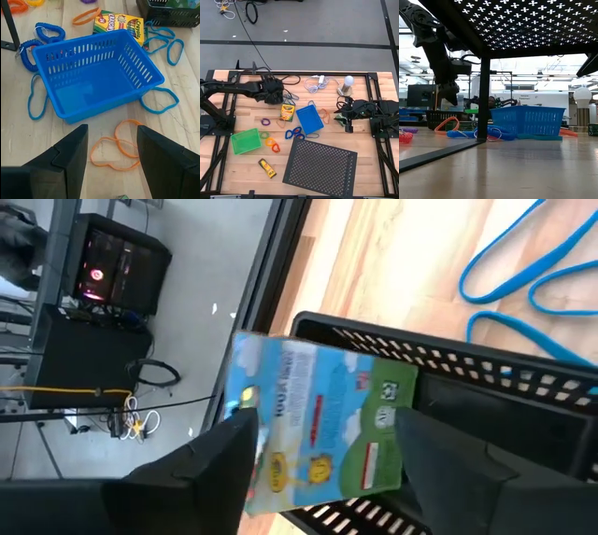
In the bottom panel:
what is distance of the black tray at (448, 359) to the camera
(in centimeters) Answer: 13.7 centimeters
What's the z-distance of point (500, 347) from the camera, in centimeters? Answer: 15.7 centimeters
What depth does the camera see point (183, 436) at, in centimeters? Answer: 173.2 centimeters
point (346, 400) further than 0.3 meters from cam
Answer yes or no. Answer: no
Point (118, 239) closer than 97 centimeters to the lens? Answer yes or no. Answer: no
